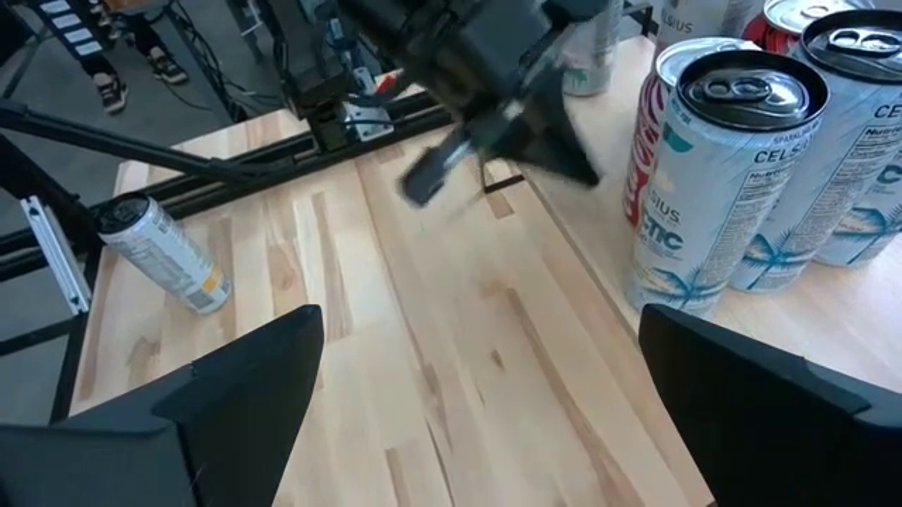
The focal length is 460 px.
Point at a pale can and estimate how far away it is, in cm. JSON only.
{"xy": [750, 93], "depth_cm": 18.1}
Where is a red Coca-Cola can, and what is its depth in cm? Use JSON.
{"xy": [778, 26], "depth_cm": 25.9}
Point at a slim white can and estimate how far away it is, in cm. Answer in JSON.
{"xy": [138, 230], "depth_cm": 42.8}
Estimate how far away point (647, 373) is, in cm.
41.7
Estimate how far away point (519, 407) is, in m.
0.418
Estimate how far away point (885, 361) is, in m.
0.256
